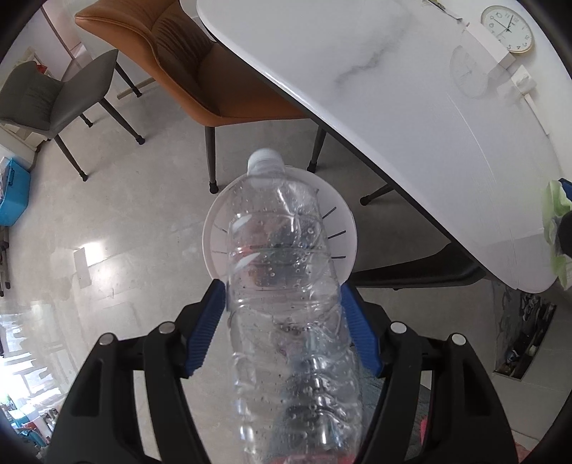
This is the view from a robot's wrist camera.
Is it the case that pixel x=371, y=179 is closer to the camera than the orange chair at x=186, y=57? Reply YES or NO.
NO
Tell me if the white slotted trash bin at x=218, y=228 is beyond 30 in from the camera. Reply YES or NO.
NO
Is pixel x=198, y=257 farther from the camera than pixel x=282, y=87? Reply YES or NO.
YES
